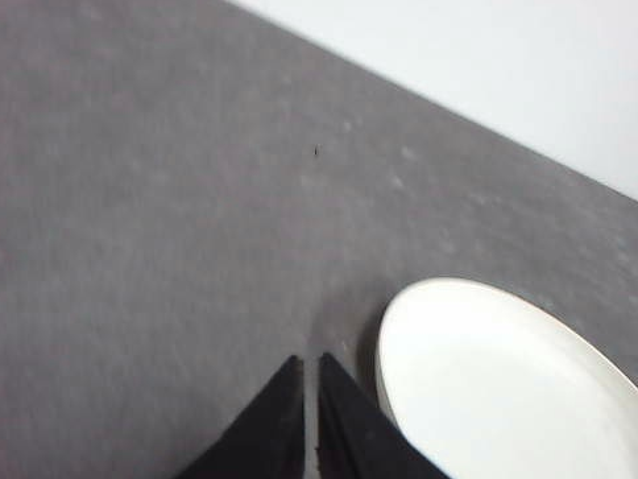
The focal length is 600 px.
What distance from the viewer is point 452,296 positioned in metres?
0.362

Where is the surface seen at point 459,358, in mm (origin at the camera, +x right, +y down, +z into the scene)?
(80, 68, 344)

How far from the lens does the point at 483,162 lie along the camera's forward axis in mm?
645

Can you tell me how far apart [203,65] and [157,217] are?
0.736ft

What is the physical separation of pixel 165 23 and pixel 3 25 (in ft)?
0.523

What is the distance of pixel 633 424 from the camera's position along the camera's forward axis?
357mm

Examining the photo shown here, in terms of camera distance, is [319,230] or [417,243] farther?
[417,243]

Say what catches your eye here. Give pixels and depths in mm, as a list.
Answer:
- white plate (533, 425): 330 mm

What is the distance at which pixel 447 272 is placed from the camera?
0.427 metres

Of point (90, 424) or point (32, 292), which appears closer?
point (90, 424)

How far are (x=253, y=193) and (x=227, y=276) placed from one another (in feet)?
0.291

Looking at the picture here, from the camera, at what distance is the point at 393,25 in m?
0.689

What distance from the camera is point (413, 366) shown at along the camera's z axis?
0.318 metres

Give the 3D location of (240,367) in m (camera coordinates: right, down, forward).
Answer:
(-0.035, 0.058, 0.271)

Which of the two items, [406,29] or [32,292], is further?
[406,29]

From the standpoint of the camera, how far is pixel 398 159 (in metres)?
0.543

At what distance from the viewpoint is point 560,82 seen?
2.378 ft

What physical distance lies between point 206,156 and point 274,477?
1.085 ft
